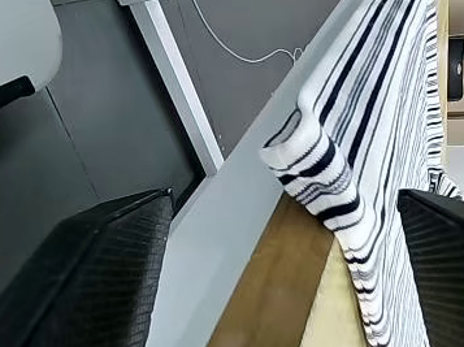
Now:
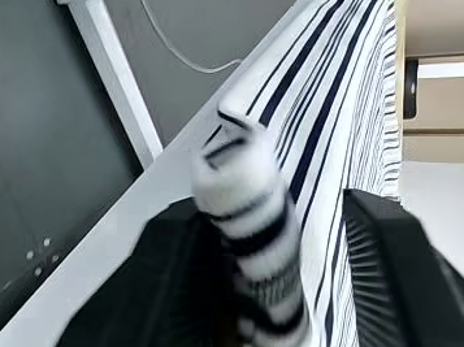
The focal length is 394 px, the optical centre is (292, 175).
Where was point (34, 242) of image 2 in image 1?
hidden
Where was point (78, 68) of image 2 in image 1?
[140, 64]
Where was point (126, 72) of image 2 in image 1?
[181, 66]
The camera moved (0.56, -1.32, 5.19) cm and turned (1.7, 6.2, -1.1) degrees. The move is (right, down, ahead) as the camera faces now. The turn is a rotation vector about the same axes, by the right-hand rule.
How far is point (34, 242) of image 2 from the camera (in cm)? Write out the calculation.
Match in image 1: hidden, so can't triangulate
Estimated depth ≈ 83.2 cm
